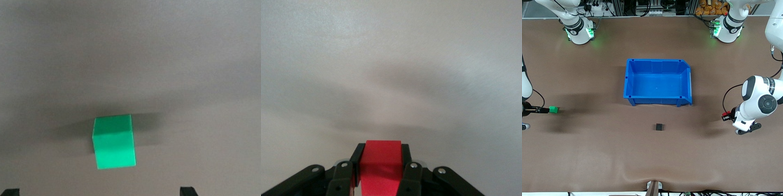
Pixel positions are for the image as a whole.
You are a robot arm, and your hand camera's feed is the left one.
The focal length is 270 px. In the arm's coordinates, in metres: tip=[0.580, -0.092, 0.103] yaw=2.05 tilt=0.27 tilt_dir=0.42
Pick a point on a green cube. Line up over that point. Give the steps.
Green cube: pixel (113, 141)
Going straight down, the gripper lands at: (106, 124)
Gap right in the picture ≈ 0.007 m
Gap up in the picture ≈ -0.011 m
Picture right, in the arm's axes = (cos(yaw), sin(yaw)) = (cos(2.05), sin(2.05)) = (-0.461, 0.887)
Picture up, in the arm's axes = (-sin(yaw), cos(yaw)) = (-0.887, -0.461)
Move = gap right · picture right + gap up · picture up = 0.007 · (-0.461, 0.887) + (-0.011) · (-0.887, -0.461) = (0.007, 0.011) m
Target = tip + move = (0.580, -0.092) + (0.007, 0.011) = (0.587, -0.081) m
Length of the move = √(0.007² + 0.011²) = 0.013 m
Lined up already (within 0.02 m)? 0.013 < 0.02, so yes
